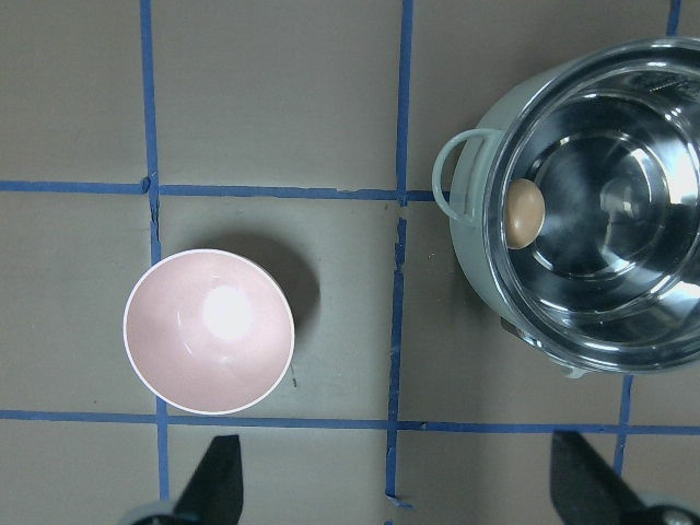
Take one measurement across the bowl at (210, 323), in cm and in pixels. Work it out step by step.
True size ≈ 14.7 cm
Edge pixels: (124, 331), (293, 331)
Size in the image = 293 − 124 = 169 px
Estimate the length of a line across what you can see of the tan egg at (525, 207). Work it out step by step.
True size ≈ 5.5 cm
Edge pixels: (525, 179), (525, 246)
Size in the image = 246 − 179 = 67 px
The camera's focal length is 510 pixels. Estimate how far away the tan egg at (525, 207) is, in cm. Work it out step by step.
Depth = focal length × true size / size in the image = 510 × 5.5 / 67 = 41.9 cm
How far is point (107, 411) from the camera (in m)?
0.529
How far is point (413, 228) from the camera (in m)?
0.496
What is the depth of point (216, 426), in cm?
53.2
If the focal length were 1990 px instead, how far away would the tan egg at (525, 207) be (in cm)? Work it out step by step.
Depth = focal length × true size / size in the image = 1990 × 5.5 / 67 = 163.4 cm
